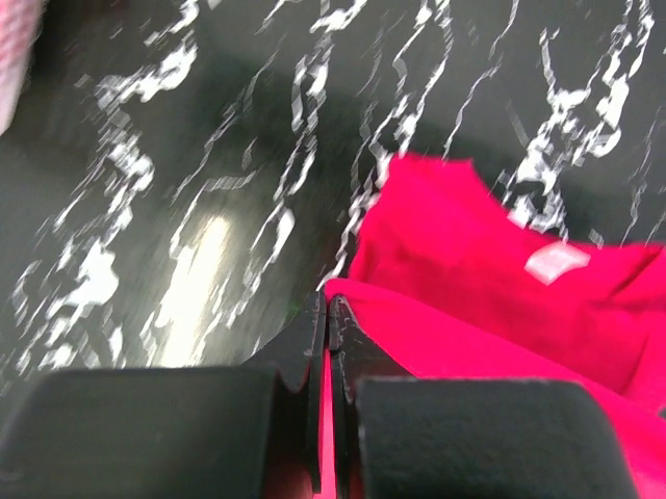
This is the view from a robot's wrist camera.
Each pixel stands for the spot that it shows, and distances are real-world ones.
**Measure how far the spot at pixel (434, 130) and the spot at pixel (263, 68) are from each other. Tell me briefly.**
It comes to 4.7 inches.

**How far does the spot at pixel (295, 347) lie from the point of view of this shot? Tell me briefly.**
I'd estimate 3.7 inches.

**How far is the spot at pixel (267, 21) from me, looking through this camera? Tell me briefly.**
Around 10.1 inches.

